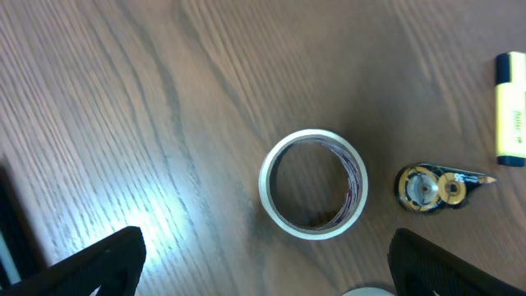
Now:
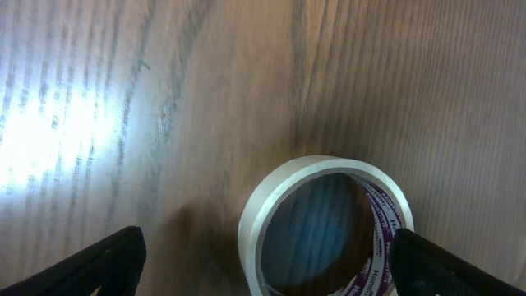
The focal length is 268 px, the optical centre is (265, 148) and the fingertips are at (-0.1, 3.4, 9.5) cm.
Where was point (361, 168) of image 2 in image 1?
[298, 135]
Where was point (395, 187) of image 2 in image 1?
[323, 132]
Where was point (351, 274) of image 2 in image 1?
[343, 192]
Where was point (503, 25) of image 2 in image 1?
out of view
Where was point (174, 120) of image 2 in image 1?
[197, 172]
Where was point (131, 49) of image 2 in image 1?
[157, 153]
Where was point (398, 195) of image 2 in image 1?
[328, 134]
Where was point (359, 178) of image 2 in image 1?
[305, 140]
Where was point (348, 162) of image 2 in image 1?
[290, 136]
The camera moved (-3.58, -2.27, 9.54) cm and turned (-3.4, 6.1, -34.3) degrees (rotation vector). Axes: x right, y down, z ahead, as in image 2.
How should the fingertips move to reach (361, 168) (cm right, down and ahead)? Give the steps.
Same point in image 1: (298, 135)
Lens distortion: small
With the camera's turn undone = (298, 135) rotated by (3.4, -6.1, 34.3) degrees = (277, 133)
Parallax in x = 277 − 361 = -84 px
Pixels from centre = 277 − 265 = 12 px
Depth = (focal length × move right − pixels from centre × move ahead) / parallax = (268 × (-3.58) − 12 × 9.54) / (-84) = (-959.44 − 114.48) / (-84) = -1073.92 / (-84) = 12.8 cm
Right of the camera = (x − centre x) × depth / focal length = (361 − 265) × 12.8 / 268 = 4.6 cm
Down from the camera = (y − centre y) × depth / focal length = (168 − 148) × 12.8 / 268 = 1.0 cm
Offset = (right, down, depth) − fingertips = (4.6, 1.0, 12.8) − (-0.1, 3.4, 9.5) = (4.7, -2.4, 3.3) cm
Is that point where the fingertips would close? no
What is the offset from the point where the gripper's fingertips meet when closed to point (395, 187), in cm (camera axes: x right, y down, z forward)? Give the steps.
Same point in image 1: (323, 132)
Lens distortion: small
With the camera's turn undone = (323, 132) rotated by (3.4, -6.1, 34.3) degrees = (299, 144)
Parallax in x = 299 − 395 = -96 px
Pixels from centre = 299 − 265 = 34 px
Depth = (focal length × move right − pixels from centre × move ahead) / parallax = (268 × (-3.58) − 34 × 9.54) / (-96) = (-959.44 − 324.36) / (-96) = -1283.8 / (-96) = 13.4 cm
Right of the camera = (x − centre x) × depth / focal length = (395 − 265) × 13.4 / 268 = 6.5 cm
Down from the camera = (y − centre y) × depth / focal length = (187 − 148) × 13.4 / 268 = 2.0 cm
Offset = (right, down, depth) − fingertips = (6.5, 2.0, 13.4) − (-0.1, 3.4, 9.5) = (6.6, -1.4, 3.9) cm
Is that point where the fingertips would close? no
